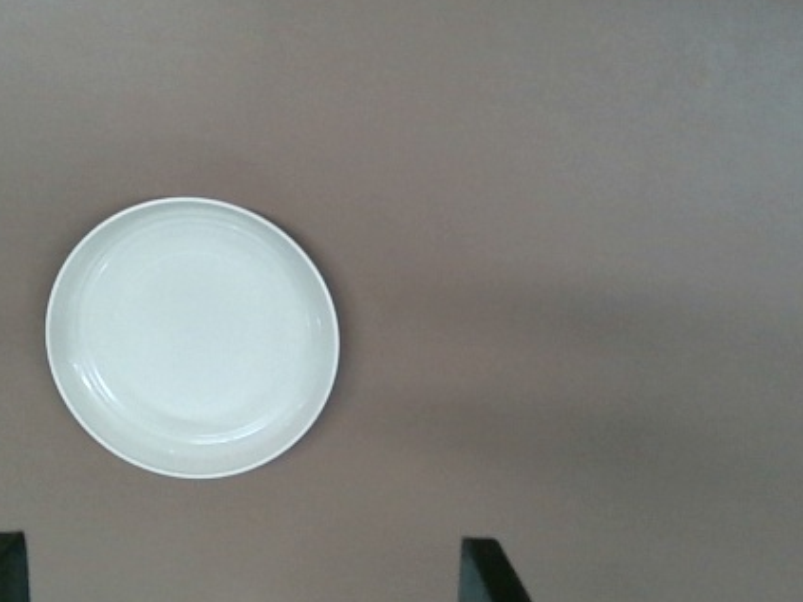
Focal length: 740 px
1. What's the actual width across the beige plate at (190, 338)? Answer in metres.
0.200 metres
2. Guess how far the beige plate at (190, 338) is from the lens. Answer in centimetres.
51.6 centimetres
